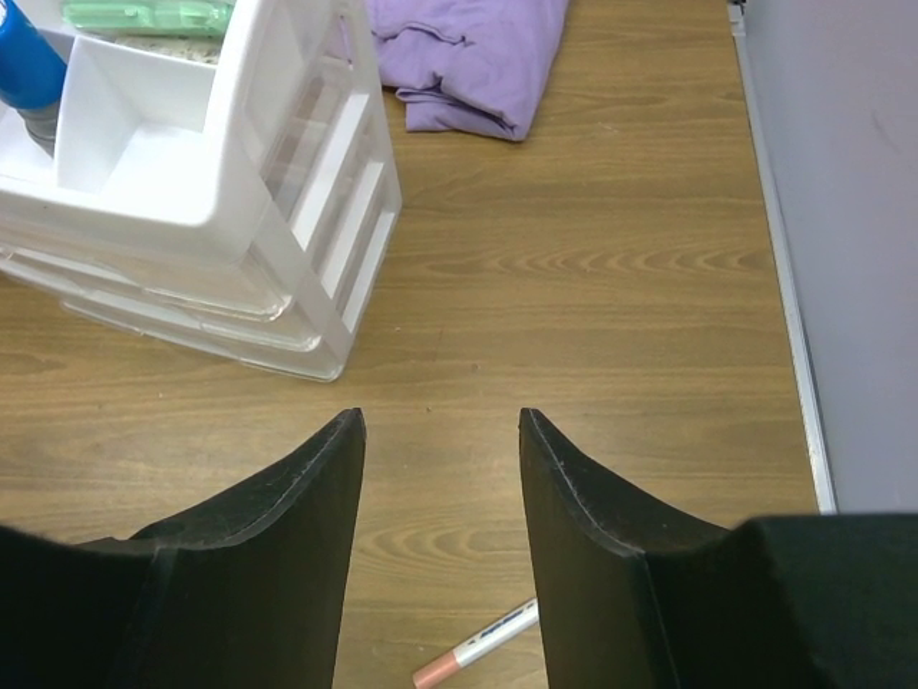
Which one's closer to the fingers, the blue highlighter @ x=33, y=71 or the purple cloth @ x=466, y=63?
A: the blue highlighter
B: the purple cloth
A
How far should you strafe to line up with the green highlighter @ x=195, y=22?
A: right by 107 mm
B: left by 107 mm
B
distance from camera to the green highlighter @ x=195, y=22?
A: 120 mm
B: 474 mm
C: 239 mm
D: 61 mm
C
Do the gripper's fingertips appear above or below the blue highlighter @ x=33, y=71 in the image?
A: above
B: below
B
